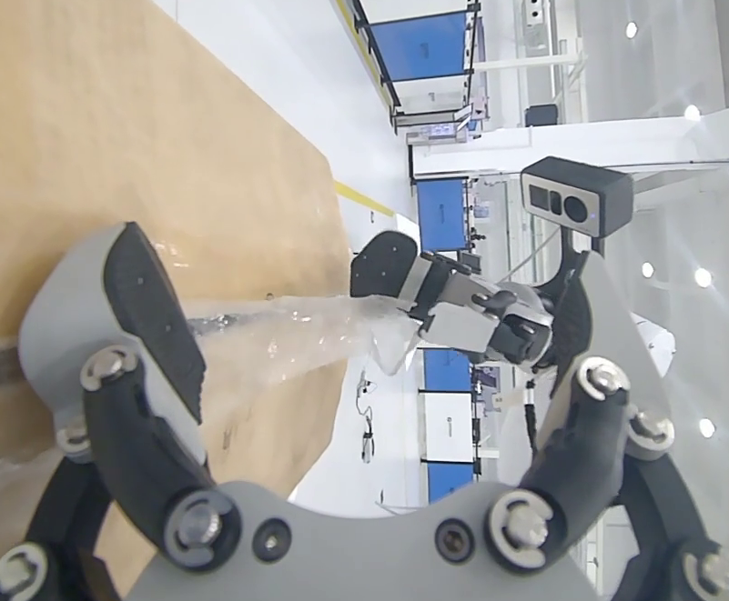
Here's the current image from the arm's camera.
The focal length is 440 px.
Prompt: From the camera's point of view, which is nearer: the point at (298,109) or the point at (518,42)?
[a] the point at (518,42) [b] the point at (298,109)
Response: b

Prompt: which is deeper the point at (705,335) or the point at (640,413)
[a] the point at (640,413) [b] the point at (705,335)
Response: b

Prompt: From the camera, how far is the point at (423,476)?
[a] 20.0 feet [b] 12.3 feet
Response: a

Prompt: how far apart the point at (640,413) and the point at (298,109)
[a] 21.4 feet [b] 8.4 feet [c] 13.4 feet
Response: b

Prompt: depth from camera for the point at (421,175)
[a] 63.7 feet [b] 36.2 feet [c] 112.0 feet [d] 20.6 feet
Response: d

